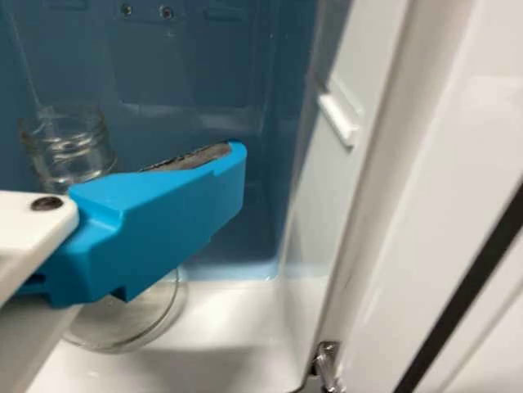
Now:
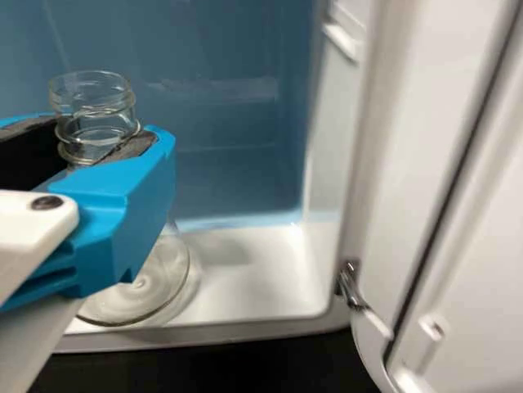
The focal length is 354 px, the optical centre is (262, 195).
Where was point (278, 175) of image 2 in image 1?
[255, 220]
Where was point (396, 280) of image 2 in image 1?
[379, 379]
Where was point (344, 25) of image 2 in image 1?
[338, 99]
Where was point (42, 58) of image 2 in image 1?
[5, 80]
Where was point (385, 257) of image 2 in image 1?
[367, 351]
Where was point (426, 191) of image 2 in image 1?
[421, 298]
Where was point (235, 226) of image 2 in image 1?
[205, 278]
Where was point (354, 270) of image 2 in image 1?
[331, 353]
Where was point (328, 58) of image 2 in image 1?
[318, 126]
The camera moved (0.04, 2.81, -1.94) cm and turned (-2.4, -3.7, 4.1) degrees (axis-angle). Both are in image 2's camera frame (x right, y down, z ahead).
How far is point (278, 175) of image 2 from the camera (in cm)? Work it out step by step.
In image 1: (255, 220)
Lens distortion: small
With the camera's turn undone = (255, 220) rotated by (2.4, 3.7, -4.1) degrees = (279, 205)
Parallax in y = 205 - 175 = 30 px
Pixels from centre = 205 - 195 = 10 px
Depth = (focal length · move down - pixels from centre · move ahead) / parallax = (354 · 2.81 - 10 · (-1.94)) / 30 = (994.74 - (-19.4)) / 30 = 1014.14 / 30 = 33.8 cm
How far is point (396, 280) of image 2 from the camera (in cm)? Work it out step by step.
In image 1: (379, 379)
Lens distortion: small
With the camera's turn undone = (379, 379) rotated by (2.4, 3.7, -4.1) degrees = (415, 355)
Parallax in y = 355 - 280 = 75 px
Pixels from centre = 355 - 195 = 160 px
Depth = (focal length · move down - pixels from centre · move ahead) / parallax = (354 · 2.81 - 160 · (-1.94)) / 75 = (994.74 - (-310.4)) / 75 = 1305.14 / 75 = 17.4 cm
